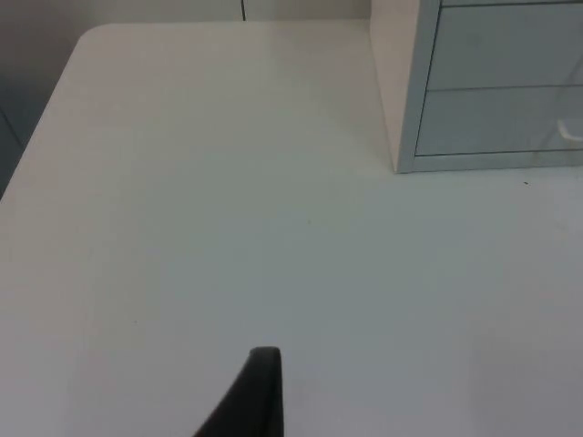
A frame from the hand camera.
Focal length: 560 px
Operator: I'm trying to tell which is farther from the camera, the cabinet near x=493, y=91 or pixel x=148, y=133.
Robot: Pixel x=148, y=133.
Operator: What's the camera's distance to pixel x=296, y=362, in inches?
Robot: 16.8 inches.
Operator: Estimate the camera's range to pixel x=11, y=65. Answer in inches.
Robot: 31.9 inches.
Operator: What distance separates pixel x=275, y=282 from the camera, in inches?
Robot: 18.7 inches.
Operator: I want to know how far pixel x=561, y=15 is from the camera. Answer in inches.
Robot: 16.8 inches.
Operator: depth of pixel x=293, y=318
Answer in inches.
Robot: 17.8 inches.
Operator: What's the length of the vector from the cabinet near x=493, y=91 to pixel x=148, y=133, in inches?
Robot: 13.9 inches.
